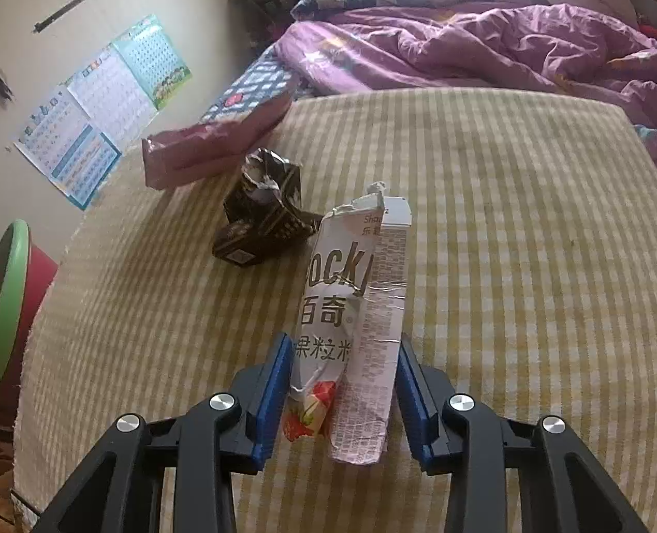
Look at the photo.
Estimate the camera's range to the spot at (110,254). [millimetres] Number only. 231
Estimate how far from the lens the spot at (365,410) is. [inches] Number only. 3.6
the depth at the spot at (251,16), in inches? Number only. 80.0
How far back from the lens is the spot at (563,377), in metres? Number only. 0.100
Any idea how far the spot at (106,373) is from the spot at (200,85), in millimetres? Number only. 2289
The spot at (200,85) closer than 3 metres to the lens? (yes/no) Yes
